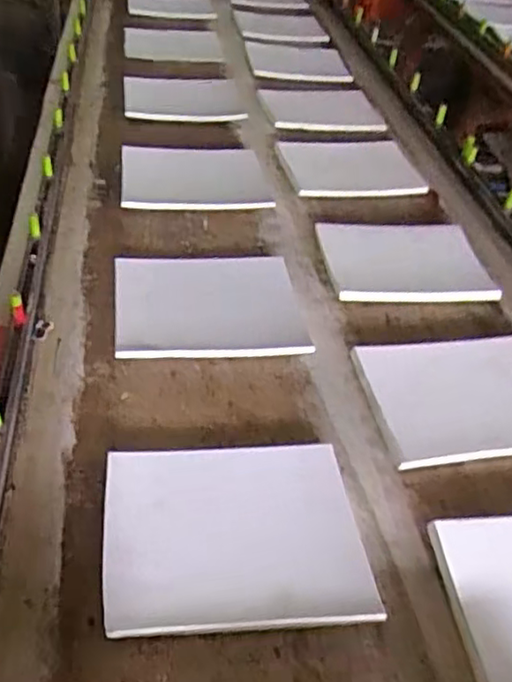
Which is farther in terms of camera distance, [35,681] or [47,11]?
[47,11]

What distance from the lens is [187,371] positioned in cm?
83.4

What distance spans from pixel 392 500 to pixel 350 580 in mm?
129

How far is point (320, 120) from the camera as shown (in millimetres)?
1360

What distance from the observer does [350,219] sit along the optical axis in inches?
44.62

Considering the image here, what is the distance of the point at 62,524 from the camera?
0.67 m

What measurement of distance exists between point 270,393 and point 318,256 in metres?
0.29

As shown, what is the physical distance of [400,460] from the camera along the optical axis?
75.9 cm

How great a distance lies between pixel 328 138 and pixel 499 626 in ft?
3.24

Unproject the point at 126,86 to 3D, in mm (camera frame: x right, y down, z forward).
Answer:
(-283, -557, 1365)

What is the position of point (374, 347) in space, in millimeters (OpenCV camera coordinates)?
(164, 8, 885)

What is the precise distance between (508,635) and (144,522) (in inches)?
14.61

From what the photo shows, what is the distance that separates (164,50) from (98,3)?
0.927 ft

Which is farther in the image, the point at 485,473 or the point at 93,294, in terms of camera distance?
the point at 93,294

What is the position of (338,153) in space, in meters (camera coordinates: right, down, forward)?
(0.165, -0.376, 1.259)

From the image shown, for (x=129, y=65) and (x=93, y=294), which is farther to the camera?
(x=129, y=65)

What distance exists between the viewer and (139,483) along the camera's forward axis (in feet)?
2.30

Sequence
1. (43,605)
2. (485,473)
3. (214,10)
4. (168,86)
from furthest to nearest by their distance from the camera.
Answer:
(214,10) > (168,86) > (485,473) > (43,605)

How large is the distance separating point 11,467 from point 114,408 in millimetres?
135

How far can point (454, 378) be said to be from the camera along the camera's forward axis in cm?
83.7

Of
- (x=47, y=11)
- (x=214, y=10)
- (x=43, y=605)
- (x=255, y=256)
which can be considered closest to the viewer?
(x=43, y=605)

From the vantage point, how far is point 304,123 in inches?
52.81
